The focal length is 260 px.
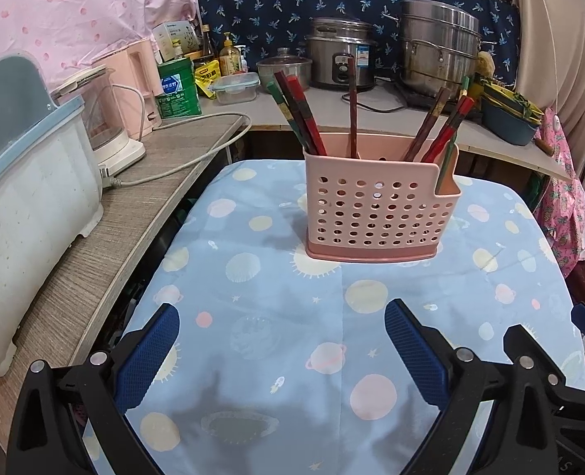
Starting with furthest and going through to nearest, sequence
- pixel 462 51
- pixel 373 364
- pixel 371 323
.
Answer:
pixel 462 51
pixel 371 323
pixel 373 364

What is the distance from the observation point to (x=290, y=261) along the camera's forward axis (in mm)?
331

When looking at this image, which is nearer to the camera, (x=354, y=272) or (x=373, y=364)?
(x=373, y=364)

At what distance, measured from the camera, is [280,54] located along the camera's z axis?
68.4 centimetres

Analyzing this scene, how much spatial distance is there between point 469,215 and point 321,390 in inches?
14.60

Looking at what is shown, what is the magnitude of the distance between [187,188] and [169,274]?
139mm

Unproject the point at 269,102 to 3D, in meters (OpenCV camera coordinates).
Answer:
(-0.065, -0.405, 0.691)

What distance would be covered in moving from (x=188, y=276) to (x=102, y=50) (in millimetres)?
701

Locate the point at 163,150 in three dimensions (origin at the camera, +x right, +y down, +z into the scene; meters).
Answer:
(-0.263, -0.177, 0.453)

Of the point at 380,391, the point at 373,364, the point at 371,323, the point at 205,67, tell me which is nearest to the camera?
the point at 380,391

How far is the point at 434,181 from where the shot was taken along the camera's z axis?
0.231 metres

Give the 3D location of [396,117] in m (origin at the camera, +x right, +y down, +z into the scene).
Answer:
(0.286, -0.320, 0.595)

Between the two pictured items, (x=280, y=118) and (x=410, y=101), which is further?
(x=410, y=101)

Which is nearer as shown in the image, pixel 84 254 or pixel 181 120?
pixel 84 254

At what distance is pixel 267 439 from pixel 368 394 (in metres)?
0.107

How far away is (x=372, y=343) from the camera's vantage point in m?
0.248

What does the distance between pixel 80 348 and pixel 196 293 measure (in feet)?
0.538

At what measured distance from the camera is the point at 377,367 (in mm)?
228

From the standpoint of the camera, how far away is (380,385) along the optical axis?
21.5 cm

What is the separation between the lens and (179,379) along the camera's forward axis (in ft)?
0.736

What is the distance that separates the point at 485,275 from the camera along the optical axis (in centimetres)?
28.6

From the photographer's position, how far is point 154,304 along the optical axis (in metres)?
0.288

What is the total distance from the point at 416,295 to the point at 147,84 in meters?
0.665
